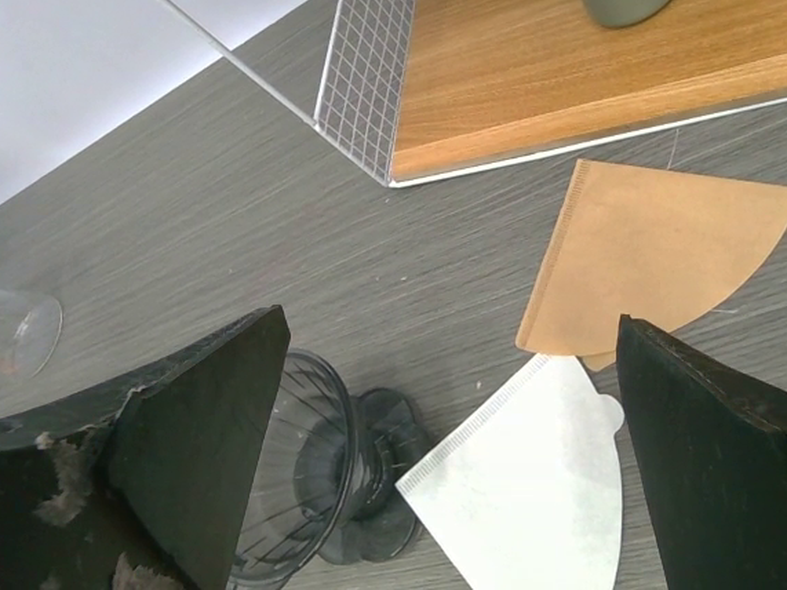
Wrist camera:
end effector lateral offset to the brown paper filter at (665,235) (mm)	right by 107
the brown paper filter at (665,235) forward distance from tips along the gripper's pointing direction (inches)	4.8
